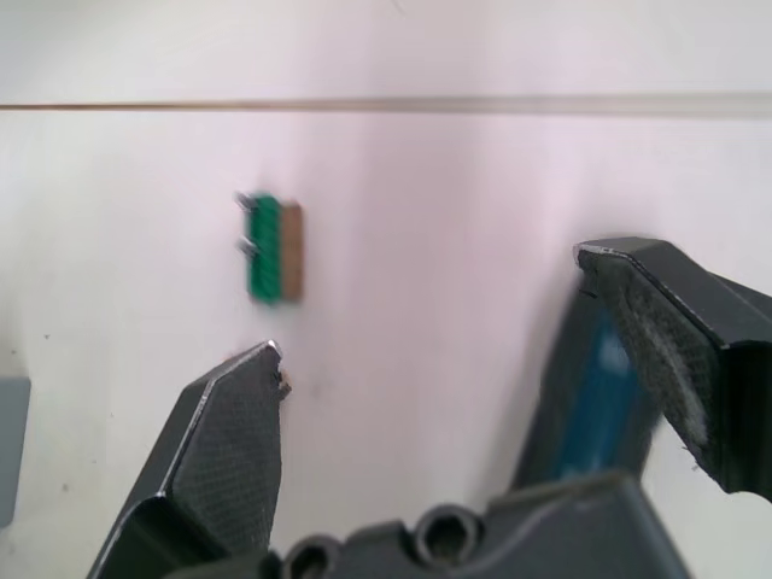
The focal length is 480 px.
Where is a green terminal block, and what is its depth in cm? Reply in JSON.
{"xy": [272, 244], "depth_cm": 17.9}
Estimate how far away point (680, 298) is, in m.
0.069
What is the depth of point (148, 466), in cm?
6.8
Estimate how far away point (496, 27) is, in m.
0.159
